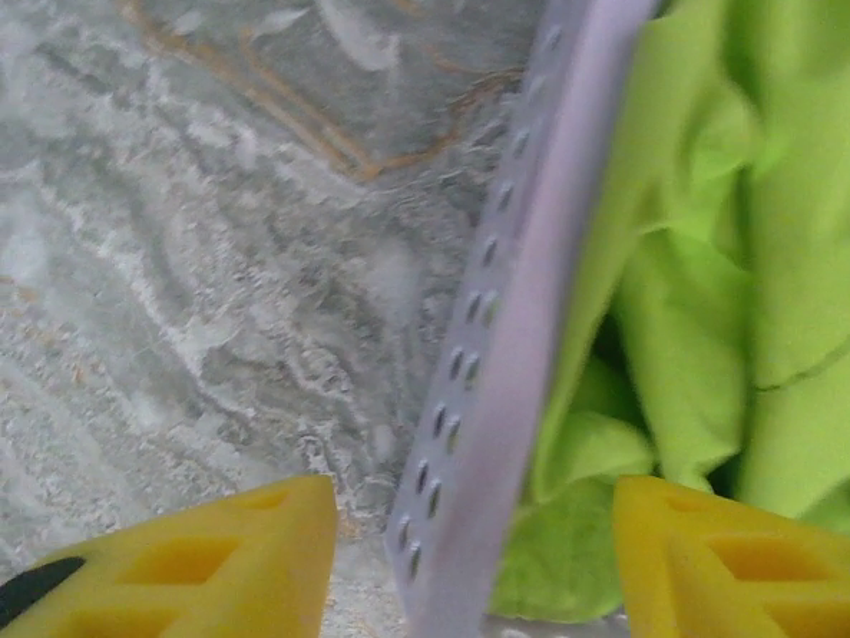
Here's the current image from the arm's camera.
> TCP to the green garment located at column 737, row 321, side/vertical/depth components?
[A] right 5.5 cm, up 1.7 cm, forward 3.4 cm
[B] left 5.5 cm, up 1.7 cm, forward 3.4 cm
A
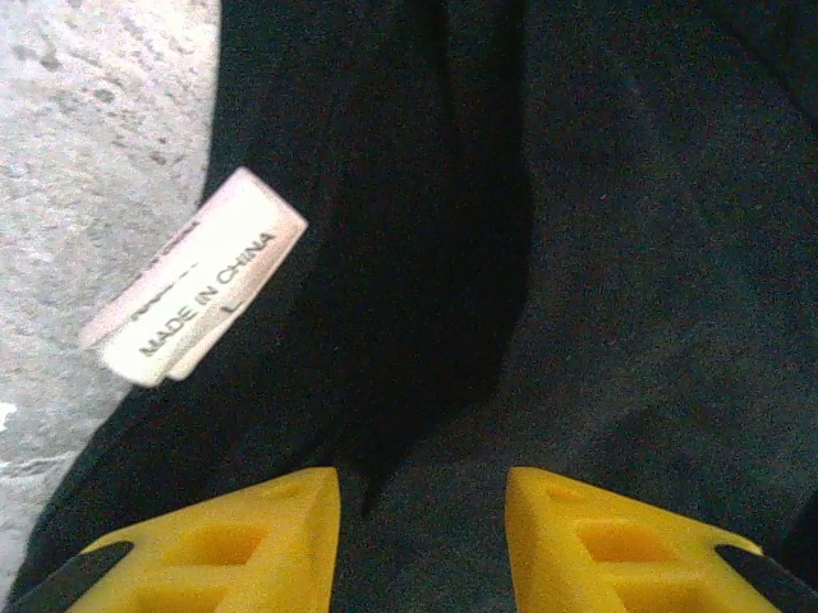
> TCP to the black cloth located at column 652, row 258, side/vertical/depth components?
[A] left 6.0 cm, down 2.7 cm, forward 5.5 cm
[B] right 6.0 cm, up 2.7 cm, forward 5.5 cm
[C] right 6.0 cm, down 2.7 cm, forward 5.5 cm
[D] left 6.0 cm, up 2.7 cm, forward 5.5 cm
B
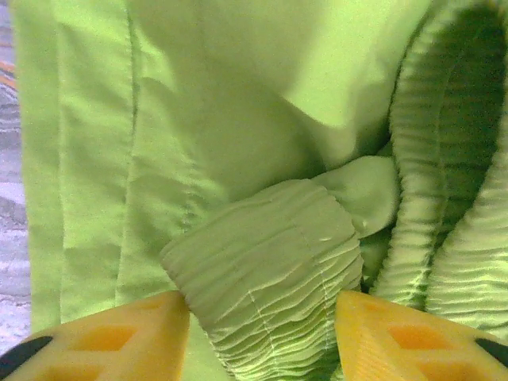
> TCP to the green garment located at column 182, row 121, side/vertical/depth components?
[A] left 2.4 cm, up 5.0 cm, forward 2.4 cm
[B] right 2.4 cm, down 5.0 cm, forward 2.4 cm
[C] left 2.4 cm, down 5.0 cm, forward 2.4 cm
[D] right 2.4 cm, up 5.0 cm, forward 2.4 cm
A
